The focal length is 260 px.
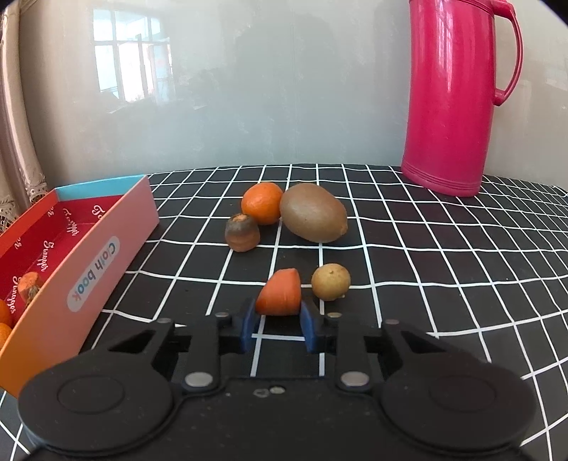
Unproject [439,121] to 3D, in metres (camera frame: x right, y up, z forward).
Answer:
(0.209, 0.155, 0.268)

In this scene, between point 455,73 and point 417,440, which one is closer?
point 417,440

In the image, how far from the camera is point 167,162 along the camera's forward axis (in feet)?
1.475

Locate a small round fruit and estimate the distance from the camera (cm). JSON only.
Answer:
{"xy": [331, 282], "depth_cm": 16.5}

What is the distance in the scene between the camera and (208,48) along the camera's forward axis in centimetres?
32.7

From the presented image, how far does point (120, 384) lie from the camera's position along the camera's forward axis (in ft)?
0.158

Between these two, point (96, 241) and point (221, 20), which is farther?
point (221, 20)

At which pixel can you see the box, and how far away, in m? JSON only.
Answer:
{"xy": [92, 270], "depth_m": 0.164}

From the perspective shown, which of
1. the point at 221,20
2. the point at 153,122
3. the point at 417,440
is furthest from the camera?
the point at 153,122

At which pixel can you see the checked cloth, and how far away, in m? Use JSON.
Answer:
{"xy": [426, 270], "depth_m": 0.195}

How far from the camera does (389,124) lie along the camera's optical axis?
1.222ft

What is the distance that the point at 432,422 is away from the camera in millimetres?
37

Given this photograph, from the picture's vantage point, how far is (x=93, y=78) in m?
0.348

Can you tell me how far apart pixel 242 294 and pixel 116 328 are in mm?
100

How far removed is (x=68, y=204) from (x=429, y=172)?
1.614 feet

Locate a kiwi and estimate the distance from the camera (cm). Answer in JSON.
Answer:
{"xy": [313, 212], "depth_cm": 21.1}

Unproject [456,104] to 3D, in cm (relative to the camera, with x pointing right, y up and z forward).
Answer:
(22.6, 17.3, 24.3)

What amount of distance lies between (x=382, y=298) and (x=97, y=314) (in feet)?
0.715

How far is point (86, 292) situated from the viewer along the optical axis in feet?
0.511

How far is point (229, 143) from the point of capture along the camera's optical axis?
42.1cm

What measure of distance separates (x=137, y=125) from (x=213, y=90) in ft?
0.537
